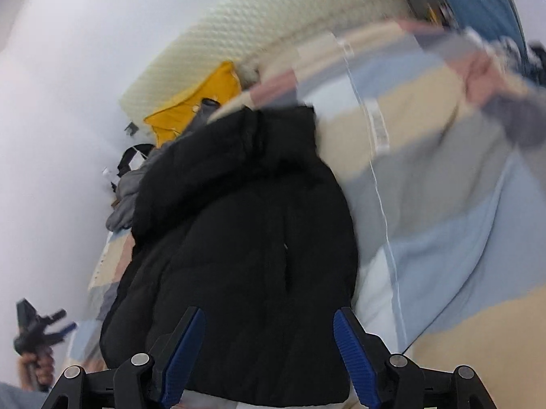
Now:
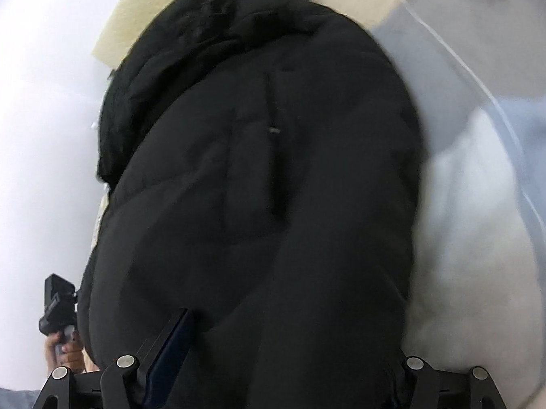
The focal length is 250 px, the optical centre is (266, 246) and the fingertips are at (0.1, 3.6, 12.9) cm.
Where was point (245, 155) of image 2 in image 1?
[272, 258]
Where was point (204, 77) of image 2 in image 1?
[239, 189]
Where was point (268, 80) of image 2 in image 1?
[285, 211]
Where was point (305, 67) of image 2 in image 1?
[307, 209]
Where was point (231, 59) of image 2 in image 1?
[257, 182]
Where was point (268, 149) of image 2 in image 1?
[284, 257]
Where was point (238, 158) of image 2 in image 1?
[269, 259]
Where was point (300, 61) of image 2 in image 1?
[304, 204]
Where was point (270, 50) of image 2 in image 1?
[284, 184]
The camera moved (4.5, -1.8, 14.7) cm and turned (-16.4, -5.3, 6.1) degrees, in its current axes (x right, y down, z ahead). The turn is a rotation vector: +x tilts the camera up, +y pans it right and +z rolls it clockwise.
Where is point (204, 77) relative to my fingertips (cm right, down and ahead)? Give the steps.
Same point in image 1: (239, 189)
Lens distortion: too large to triangulate
Depth ≈ 22.9 cm
Right of the camera ≈ -7.0 cm
Down from the camera ≈ -19.2 cm
From the fingertips = (right, down, depth) - fingertips = (-7.0, -19.2, 22.9) - (0.1, 3.6, 12.9) = (-7.1, -22.8, 10.0) cm
If I closed now, would that point be between the fingertips? no
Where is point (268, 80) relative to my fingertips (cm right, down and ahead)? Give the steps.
Same point in image 1: (285, 211)
Lens distortion: too large to triangulate
Depth ≈ 15.8 cm
Right of the camera ≈ 0.2 cm
Down from the camera ≈ -12.6 cm
From the fingertips = (right, down, depth) - fingertips = (0.2, -12.6, 15.8) - (0.1, 3.6, 12.9) = (0.1, -16.2, 2.9) cm
If I closed now, would that point be between the fingertips? no
